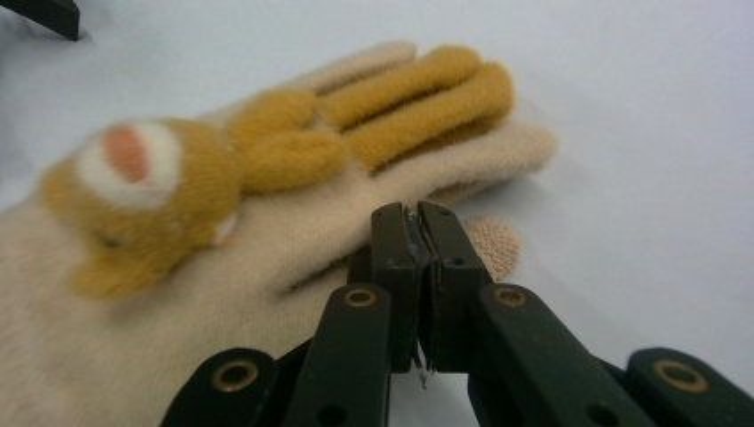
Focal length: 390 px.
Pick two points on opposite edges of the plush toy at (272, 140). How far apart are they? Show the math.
Actual span: about 12.6 cm
Endpoints: (77, 231), (467, 50)
Span in pixels = sqrt((467 - 77)^2 + (231 - 50)^2) = 430 px
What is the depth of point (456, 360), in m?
0.08
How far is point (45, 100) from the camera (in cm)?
19.1
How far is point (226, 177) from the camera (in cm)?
9.6
